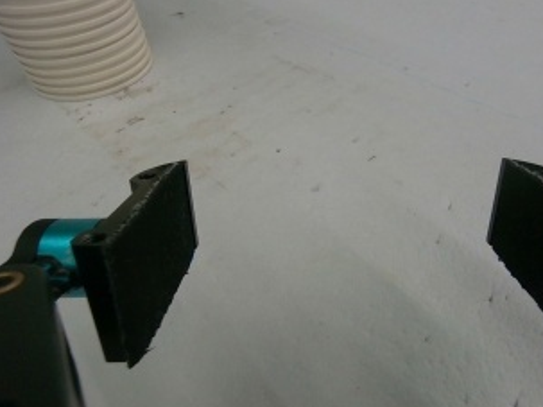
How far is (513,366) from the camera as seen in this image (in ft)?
0.351

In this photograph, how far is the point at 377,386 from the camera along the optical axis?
109 millimetres

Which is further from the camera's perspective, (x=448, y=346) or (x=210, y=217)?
(x=210, y=217)

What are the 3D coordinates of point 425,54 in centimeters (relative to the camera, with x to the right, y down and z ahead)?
(9.9, -9.5, 24.0)

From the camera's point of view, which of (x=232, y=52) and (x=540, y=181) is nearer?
(x=540, y=181)

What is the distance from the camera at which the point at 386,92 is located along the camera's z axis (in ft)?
0.701

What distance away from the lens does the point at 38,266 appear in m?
0.069

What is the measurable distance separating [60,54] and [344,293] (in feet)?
0.636

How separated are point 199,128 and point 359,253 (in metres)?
0.110

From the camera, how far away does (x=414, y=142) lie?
0.598ft

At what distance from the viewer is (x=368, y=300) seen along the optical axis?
128 mm

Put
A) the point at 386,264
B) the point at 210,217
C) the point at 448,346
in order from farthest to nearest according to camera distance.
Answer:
the point at 210,217 > the point at 386,264 > the point at 448,346

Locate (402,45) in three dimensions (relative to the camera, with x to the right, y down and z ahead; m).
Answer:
(0.087, -0.105, 0.251)

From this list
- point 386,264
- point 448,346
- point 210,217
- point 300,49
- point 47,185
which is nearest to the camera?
point 448,346

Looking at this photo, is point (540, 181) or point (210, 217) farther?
point (210, 217)

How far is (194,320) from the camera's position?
0.428 feet

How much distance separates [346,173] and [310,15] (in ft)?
0.591

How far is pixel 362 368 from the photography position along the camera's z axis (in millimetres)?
113

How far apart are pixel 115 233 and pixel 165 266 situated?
2.0cm

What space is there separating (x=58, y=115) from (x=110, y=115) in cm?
3.0

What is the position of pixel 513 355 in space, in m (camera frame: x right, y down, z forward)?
(0.072, 0.046, 0.109)

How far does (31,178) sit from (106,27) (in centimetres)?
9.0

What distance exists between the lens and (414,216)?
15.1 cm
